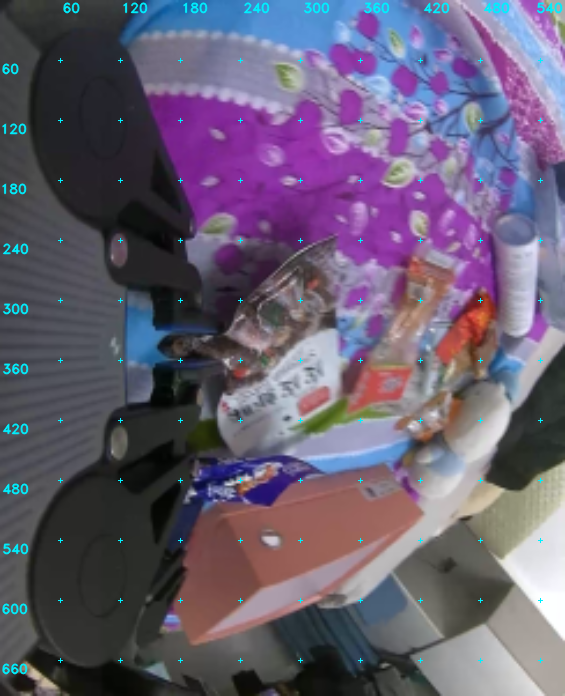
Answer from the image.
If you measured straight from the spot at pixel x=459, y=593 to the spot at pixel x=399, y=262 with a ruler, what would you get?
253.6 centimetres
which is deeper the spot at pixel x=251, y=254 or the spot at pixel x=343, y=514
The spot at pixel x=343, y=514
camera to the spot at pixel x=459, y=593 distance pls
160.4 centimetres
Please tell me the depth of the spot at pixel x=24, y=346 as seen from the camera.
3.6 centimetres
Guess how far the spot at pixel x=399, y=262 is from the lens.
24.6 centimetres
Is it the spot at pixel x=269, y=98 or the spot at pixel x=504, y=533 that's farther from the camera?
The spot at pixel x=504, y=533
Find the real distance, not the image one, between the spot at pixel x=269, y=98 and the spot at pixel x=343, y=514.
41.8 centimetres
